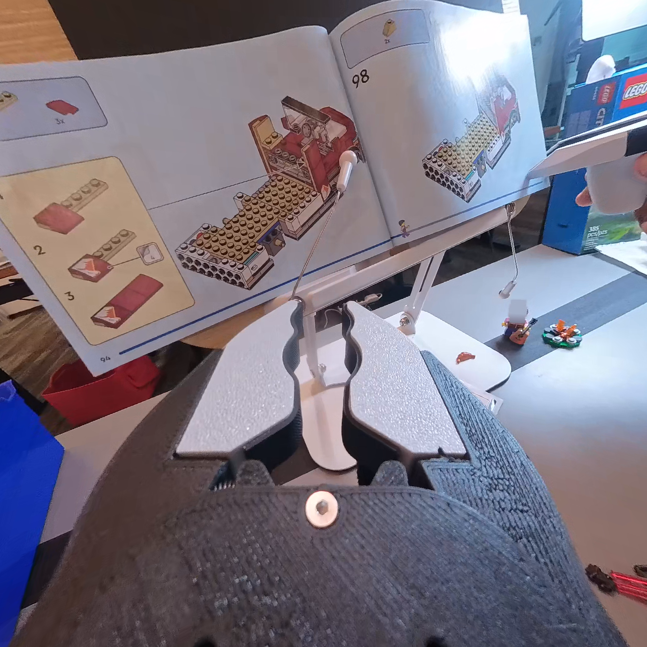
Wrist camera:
Query: Give me the direct distance from the table located at 560,437 to the open booklet located at 245,147.
Result: 12.0 inches
Query: how far is it the spot at pixel 419,344 to the blue box located at 565,214
Result: 13.5 inches
Query: Of the table located at 560,437 and the open booklet located at 245,147, which one is farther from the camera?
Result: the table
Query: Give the 3D distance separating the spot at pixel 494,405 and the spot at pixel 159,169.
Result: 12.0 inches
